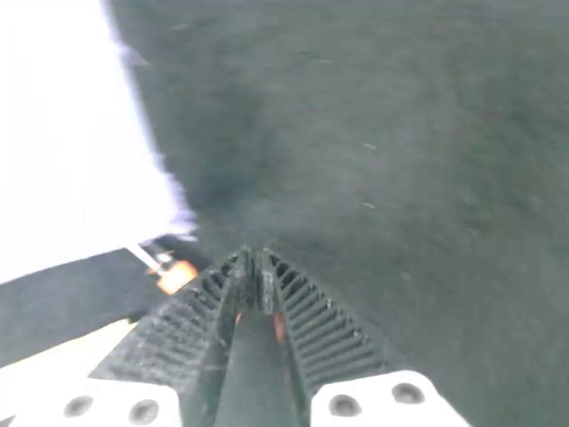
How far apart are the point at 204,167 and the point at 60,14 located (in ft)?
0.233

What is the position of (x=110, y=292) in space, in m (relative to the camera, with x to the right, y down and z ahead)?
(-0.056, 0.028, 0.133)

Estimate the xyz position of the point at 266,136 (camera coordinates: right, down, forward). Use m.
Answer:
(-0.005, -0.025, 0.141)

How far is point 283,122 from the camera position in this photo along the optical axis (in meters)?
0.142

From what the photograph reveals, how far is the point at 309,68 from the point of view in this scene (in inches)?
5.67

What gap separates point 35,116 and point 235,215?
7.4 centimetres

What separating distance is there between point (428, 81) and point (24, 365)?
0.550ft

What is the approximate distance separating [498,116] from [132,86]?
13.1 cm

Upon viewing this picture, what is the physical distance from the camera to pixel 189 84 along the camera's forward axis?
0.460 feet

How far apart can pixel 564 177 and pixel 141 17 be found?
0.163m

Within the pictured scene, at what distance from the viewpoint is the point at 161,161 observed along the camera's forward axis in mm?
138

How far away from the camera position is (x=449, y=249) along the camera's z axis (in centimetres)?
14.4

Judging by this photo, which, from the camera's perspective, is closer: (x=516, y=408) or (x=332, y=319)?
(x=332, y=319)

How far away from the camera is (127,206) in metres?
0.135

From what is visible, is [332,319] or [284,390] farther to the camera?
[284,390]

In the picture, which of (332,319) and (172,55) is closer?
(332,319)

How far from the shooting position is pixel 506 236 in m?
0.146

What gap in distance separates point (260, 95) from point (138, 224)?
61mm

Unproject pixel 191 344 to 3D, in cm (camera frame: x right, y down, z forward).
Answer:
(-1.9, 3.0, 8.9)

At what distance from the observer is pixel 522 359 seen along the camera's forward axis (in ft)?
0.472

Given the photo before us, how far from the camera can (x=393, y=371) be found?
0.271 feet
